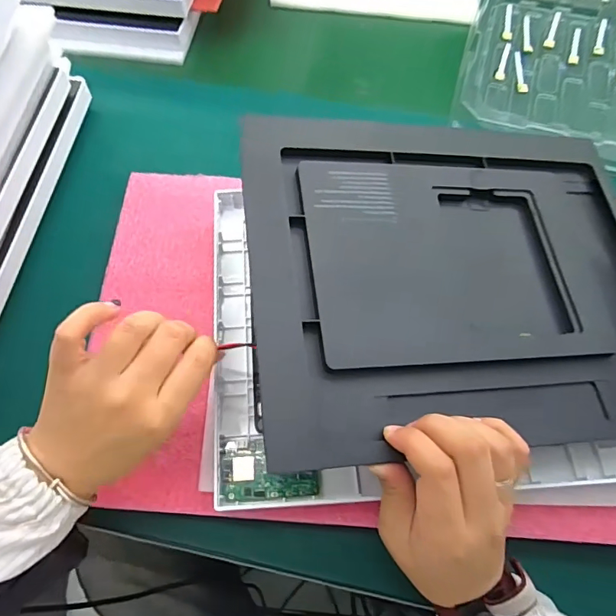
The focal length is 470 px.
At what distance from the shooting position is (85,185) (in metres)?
0.470

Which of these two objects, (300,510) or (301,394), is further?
(300,510)

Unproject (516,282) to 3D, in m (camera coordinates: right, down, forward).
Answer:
(0.144, -0.016, 0.330)

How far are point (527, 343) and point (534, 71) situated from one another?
370mm

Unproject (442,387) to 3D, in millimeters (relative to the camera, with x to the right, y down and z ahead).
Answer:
(83, 51, 289)

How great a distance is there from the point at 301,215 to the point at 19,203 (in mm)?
265

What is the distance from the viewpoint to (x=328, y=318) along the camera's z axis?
0.927 feet

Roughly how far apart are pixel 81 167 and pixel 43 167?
0.149ft

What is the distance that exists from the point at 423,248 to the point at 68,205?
1.122ft

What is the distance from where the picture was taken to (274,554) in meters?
0.310

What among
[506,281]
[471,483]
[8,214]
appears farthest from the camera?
[8,214]

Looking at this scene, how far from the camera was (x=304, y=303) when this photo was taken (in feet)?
0.931

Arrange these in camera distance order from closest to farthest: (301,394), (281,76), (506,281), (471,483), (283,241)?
(471,483) → (301,394) → (283,241) → (506,281) → (281,76)

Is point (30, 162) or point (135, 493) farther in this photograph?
point (30, 162)

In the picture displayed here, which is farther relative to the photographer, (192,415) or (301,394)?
(192,415)

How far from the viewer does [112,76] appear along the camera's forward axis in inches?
20.93

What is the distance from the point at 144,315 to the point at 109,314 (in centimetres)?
1.8

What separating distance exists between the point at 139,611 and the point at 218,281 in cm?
36.2

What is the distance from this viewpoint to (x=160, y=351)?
254 millimetres

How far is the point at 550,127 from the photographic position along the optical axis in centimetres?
45.8

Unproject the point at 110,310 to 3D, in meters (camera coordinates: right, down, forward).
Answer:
(-0.107, 0.002, 0.250)

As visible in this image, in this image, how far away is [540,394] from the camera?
301mm

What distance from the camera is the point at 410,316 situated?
29.9 centimetres
